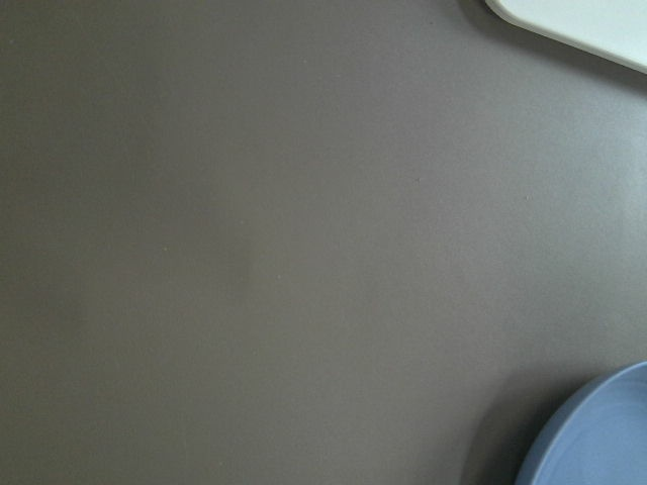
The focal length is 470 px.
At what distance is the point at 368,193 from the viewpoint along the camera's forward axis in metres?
0.254

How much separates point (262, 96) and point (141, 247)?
0.307 ft

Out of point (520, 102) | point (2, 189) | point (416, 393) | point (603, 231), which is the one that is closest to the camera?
point (2, 189)

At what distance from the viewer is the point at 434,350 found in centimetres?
27.0

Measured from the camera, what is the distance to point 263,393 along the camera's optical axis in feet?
0.775

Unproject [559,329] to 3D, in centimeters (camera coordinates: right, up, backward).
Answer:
(15.1, -5.4, -30.1)

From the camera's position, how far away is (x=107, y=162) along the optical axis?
0.690ft

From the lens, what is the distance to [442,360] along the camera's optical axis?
272 millimetres

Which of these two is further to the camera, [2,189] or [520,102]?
[520,102]

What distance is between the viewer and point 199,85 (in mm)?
223

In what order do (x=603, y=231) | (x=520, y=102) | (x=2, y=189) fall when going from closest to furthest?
(x=2, y=189) < (x=520, y=102) < (x=603, y=231)

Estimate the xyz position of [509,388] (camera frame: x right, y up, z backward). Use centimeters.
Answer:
(11.3, -8.8, -28.8)

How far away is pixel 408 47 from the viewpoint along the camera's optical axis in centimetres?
26.1

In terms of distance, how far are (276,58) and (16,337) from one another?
175 mm

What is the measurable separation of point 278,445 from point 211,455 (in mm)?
33

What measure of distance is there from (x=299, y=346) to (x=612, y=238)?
0.741 ft

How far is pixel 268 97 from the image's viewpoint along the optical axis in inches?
9.24

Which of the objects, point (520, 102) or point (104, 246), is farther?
point (520, 102)

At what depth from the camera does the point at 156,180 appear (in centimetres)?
21.7

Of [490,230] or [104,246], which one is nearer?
[104,246]

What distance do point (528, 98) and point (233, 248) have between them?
0.664 feet

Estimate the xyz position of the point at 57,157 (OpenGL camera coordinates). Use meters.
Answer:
(-0.116, 0.038, -0.204)

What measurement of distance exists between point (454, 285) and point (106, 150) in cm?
19.6
